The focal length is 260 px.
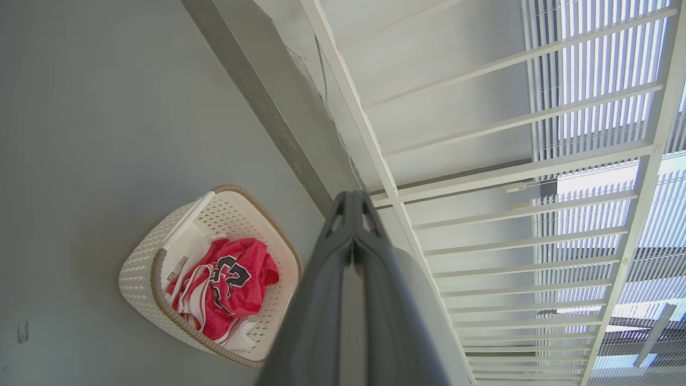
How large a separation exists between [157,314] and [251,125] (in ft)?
1.733

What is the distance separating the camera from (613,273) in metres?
1.058

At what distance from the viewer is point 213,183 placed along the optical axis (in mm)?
588

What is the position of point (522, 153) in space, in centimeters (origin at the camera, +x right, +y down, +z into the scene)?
(76.9, -13.6, 110.4)

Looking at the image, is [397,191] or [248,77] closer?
[248,77]

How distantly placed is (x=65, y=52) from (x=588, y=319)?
202.5cm

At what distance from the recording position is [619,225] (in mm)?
988

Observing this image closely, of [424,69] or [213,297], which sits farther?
[424,69]

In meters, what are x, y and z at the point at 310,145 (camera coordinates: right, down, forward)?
(-0.107, -0.134, 0.879)

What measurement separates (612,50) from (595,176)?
0.446 meters

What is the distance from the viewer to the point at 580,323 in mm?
1218

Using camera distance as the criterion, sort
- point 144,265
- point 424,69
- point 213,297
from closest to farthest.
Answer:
point 144,265
point 213,297
point 424,69

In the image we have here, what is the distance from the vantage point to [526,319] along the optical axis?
1404 mm

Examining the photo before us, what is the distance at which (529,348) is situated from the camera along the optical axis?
147.5 cm

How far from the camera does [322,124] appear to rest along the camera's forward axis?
3.303 feet

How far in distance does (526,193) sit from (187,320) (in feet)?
3.879

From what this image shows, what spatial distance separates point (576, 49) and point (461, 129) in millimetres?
452

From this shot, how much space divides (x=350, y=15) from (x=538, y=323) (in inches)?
67.72

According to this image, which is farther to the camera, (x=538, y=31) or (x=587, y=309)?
(x=587, y=309)

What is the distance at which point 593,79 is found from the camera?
723 millimetres

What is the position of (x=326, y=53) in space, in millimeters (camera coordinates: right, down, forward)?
(-46, -383, 758)

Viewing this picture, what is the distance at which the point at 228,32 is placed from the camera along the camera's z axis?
0.636 metres

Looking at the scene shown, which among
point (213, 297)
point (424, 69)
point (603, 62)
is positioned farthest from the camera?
point (424, 69)
